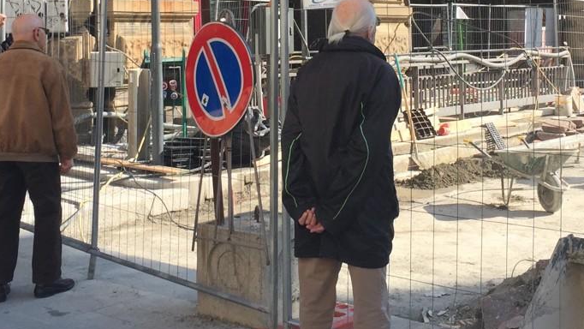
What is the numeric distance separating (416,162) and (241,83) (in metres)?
7.27

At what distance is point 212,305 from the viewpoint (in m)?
5.74

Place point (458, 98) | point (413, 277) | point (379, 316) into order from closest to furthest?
point (379, 316) → point (413, 277) → point (458, 98)

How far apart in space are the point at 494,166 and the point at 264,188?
3048 mm

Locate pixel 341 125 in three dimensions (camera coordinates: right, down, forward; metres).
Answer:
(0.21, -0.17, 4.13)

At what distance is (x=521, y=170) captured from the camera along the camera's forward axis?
28.1ft

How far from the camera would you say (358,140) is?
161 inches

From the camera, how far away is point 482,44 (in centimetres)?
1435

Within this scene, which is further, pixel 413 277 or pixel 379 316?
pixel 413 277

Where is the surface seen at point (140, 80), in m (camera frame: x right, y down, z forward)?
(-1.86, -1.03, 11.97)

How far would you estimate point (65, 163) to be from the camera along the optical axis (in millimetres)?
6222

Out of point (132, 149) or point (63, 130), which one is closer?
point (63, 130)

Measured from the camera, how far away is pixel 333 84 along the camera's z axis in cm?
413

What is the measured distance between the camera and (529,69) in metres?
10.4

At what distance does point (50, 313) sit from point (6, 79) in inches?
58.0

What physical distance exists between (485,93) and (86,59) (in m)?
5.47

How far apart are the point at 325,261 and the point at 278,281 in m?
0.93

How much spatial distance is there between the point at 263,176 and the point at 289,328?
5348 mm

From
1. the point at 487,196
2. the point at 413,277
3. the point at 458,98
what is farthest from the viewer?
the point at 458,98

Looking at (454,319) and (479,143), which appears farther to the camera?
(479,143)

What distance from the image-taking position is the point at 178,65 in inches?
507

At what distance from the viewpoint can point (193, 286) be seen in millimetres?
5778

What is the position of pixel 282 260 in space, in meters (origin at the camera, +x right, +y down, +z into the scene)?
(-0.05, 0.50, 5.17)
